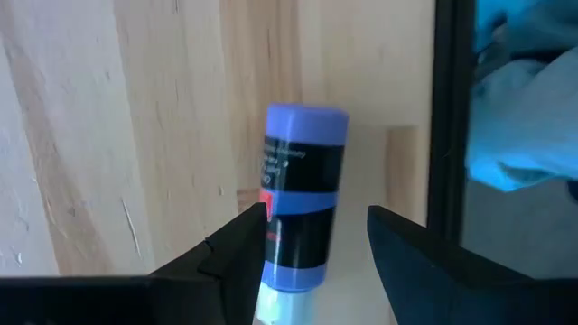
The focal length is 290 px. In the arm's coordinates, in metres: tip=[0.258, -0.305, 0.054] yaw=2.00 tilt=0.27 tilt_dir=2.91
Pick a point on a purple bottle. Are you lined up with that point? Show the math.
Purple bottle: pixel (300, 199)
Spot straight below the gripper: (315, 212)
Offset right in the image ≈ -0.006 m
Offset up in the image ≈ 0.006 m
Image right, in the arm's axes = (cos(yaw), sin(yaw)) = (cos(2.00), sin(2.00)) = (-0.416, 0.909)
Image up, in the arm's axes = (-sin(yaw), cos(yaw)) = (-0.909, -0.416)
Move = offset right × image right + offset up × image up = -0.006 × (-0.416, 0.909) + 0.006 × (-0.909, -0.416) = (-0.003, -0.008) m
Goal = tip + move = (0.258, -0.305) + (-0.003, -0.008) = (0.255, -0.313) m
Distance to move = √((-0.003)² + (-0.008)²) = 0.009 m
Lined up (within 0.02 m)? 0.009 < 0.02, so yes
